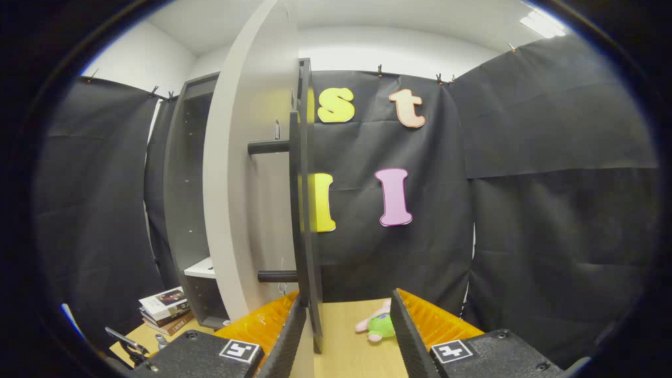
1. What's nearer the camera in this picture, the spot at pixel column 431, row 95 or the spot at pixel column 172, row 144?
The spot at pixel column 172, row 144.
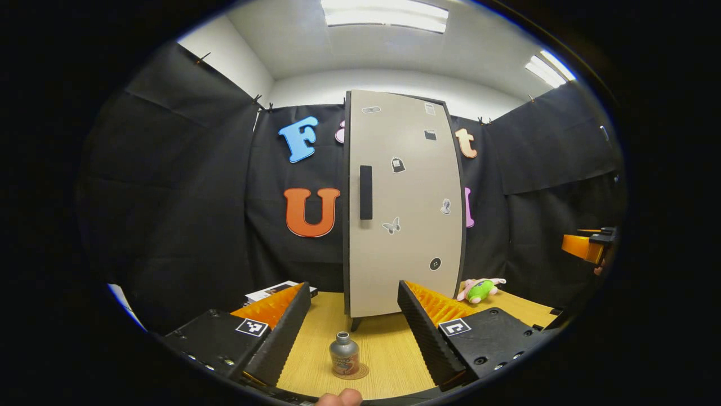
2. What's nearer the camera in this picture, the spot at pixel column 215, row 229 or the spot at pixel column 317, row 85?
The spot at pixel column 215, row 229.
